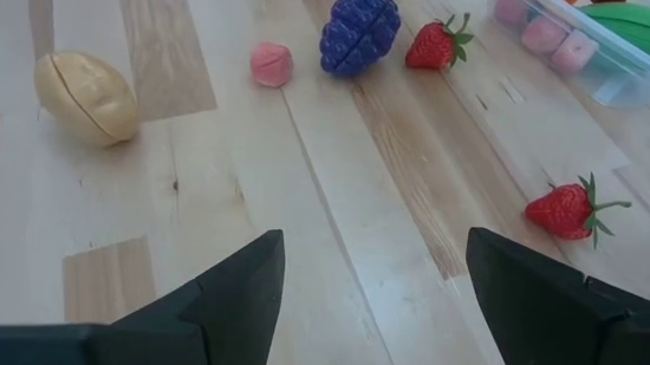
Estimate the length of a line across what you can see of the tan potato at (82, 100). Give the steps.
Actual span ≈ 3.9 cm
Edge pixels: (62, 124), (112, 67)
Apparent span = √((112 − 62)² + (124 − 67)²) = 76 px
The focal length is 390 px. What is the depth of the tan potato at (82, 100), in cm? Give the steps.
Depth = focal length × actual span / apparent span = 390 × 3.9 / 76 = 20.0 cm
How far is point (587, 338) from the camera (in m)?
0.062
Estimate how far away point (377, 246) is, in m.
0.211
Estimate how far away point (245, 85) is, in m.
0.258
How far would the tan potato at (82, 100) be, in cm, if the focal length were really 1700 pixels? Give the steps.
Depth = focal length × actual span / apparent span = 1700 × 3.9 / 76 = 87.2 cm
